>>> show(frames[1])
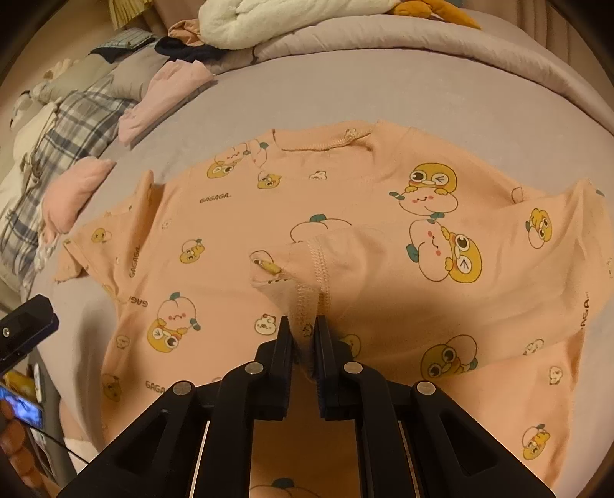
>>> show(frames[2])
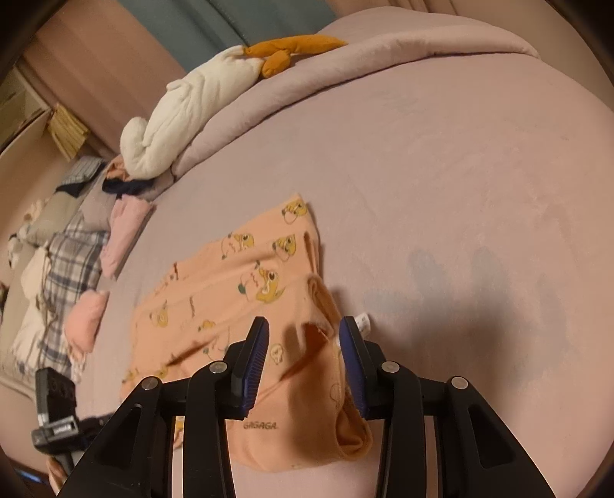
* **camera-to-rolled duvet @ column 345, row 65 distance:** 36.4 cm
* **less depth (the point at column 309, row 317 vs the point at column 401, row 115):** the point at column 309, row 317
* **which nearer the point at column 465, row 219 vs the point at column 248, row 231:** the point at column 465, row 219
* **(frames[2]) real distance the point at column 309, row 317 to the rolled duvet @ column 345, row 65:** 50.0 cm
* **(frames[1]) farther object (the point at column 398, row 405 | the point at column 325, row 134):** the point at column 325, row 134
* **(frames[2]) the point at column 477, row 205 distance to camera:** 15.5 cm
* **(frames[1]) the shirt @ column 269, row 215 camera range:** 15.5 cm
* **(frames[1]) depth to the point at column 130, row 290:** 15.9 cm
